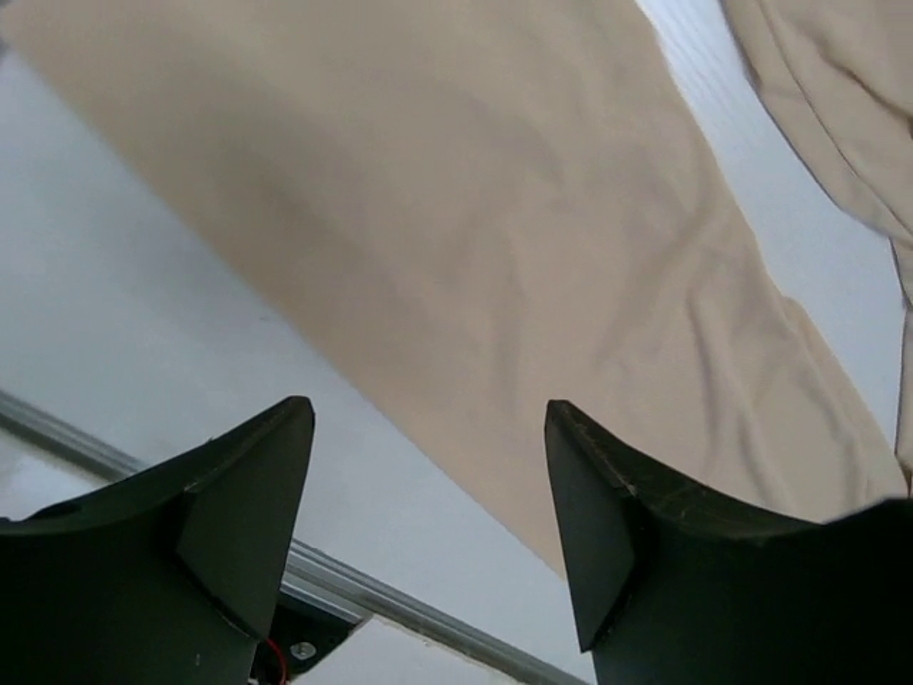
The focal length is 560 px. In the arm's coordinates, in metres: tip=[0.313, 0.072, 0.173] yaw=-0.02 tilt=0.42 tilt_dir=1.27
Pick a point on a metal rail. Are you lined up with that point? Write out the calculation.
Metal rail: at (415, 614)
Where the gripper would land: (400, 236)
Error right in the picture ~ -0.001 m
Error up in the picture ~ -0.312 m
Picture right, in the arm's axes = (cos(yaw), sin(yaw)) = (cos(-0.02), sin(-0.02)) = (1.000, -0.020)
Picture up, in the arm's axes = (-sin(yaw), cos(yaw)) = (0.020, 1.000)
Move = error right * picture right + error up * picture up = -0.001 * (1.000, -0.020) + (-0.312) * (0.020, 1.000) = (-0.007, -0.312) m
Goal = tip + move = (0.313, 0.072) + (-0.007, -0.312) = (0.306, -0.240) m
Distance to move = sqrt((-0.007)**2 + (-0.312)**2) = 0.312 m
Lined up (within 0.02 m)? 0.312 >= 0.02, so no
